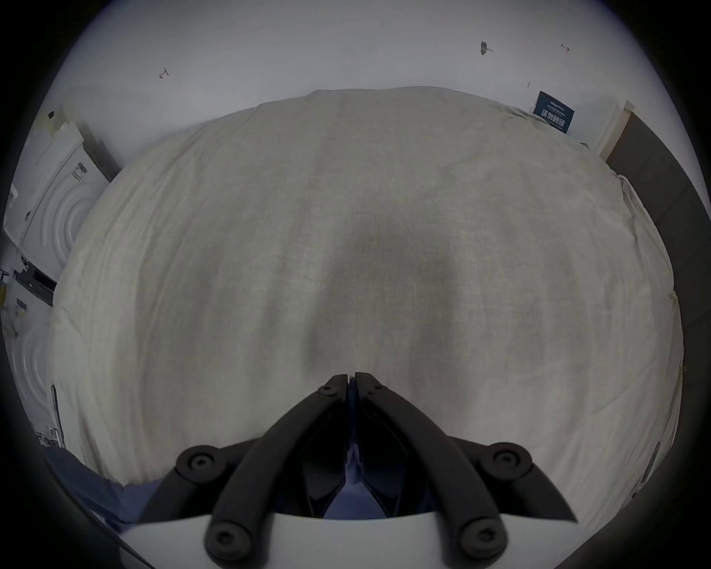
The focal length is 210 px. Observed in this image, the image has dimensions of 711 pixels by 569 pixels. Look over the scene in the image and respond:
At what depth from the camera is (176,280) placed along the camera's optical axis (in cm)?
16.3

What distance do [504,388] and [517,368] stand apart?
1.8 cm

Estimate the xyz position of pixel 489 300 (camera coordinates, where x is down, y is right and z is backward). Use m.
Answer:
(0.012, 0.101, -0.139)

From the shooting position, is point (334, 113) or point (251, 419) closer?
point (251, 419)

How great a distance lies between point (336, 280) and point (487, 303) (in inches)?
4.52

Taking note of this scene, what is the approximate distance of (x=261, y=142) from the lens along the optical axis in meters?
0.26

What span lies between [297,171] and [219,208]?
0.329 ft

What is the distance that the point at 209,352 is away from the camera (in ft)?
0.44

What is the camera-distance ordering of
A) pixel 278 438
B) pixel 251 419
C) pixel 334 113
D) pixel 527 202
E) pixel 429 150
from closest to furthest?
pixel 278 438, pixel 251 419, pixel 527 202, pixel 429 150, pixel 334 113

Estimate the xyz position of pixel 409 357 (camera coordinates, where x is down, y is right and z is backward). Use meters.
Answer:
(0.047, 0.035, -0.128)

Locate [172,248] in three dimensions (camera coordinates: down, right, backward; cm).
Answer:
(-4.3, -21.2, -18.1)

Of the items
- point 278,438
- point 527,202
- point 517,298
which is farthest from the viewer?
point 527,202

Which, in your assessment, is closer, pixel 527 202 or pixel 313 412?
pixel 313 412

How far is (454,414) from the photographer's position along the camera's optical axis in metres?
0.11

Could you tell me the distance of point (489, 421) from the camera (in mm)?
105

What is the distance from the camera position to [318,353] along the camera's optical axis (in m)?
0.13

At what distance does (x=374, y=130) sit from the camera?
24.7cm

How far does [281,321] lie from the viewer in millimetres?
142

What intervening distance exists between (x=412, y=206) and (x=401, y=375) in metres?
0.14

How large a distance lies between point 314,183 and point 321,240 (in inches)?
3.07

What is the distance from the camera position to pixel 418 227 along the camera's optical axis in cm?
16.8

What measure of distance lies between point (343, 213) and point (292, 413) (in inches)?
6.22

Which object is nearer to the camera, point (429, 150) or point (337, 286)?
point (337, 286)
